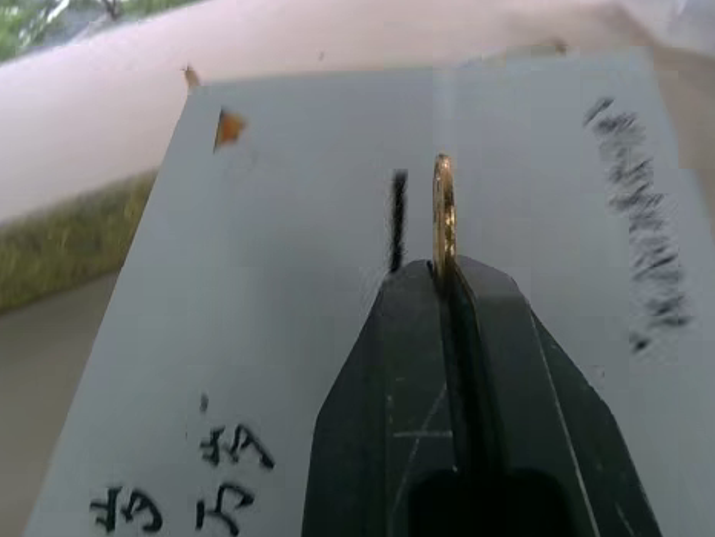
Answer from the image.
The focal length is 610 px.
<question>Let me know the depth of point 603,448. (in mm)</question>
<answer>Point 603,448 sits 61 mm from the camera.</answer>
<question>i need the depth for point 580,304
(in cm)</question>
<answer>Point 580,304 appears at a camera distance of 11.6 cm.</answer>
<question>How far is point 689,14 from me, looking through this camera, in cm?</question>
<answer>Measured from the camera, point 689,14 is 31.1 cm away.</answer>
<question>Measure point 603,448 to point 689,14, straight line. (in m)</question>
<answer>The vector from point 603,448 to point 689,14 has a length of 0.332 m.</answer>
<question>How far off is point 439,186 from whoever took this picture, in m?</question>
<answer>From the viewpoint of this photo, point 439,186 is 0.109 m away.</answer>
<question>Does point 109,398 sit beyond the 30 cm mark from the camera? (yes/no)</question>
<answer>No.</answer>
